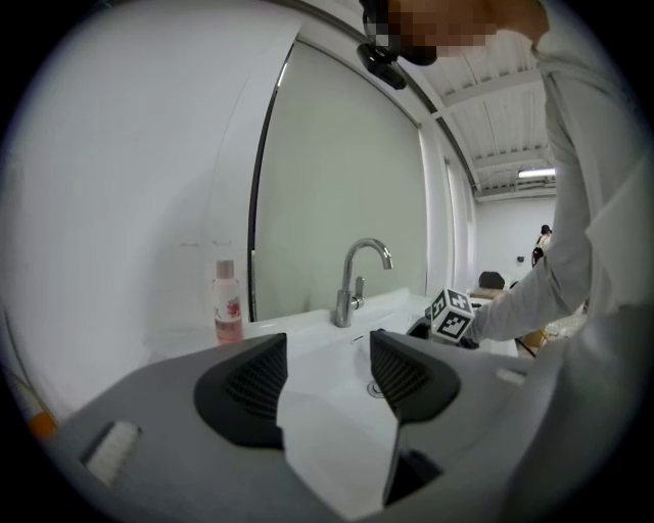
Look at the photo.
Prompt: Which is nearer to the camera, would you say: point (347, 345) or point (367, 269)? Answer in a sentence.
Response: It looks like point (347, 345) is nearer.

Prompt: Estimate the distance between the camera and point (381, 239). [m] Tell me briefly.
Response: Depth: 0.848 metres.

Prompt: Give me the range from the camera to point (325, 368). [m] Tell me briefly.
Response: Somewhere near 0.327 metres.

